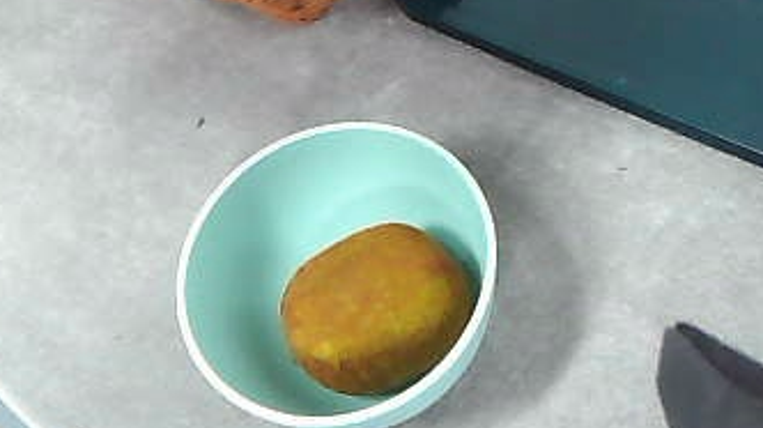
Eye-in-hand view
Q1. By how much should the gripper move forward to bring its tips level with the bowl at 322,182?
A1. ~279 millimetres.

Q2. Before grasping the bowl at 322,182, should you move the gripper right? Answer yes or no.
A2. Yes.

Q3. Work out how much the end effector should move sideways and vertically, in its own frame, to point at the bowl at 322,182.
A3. 18 millimetres right; 109 millimetres down.

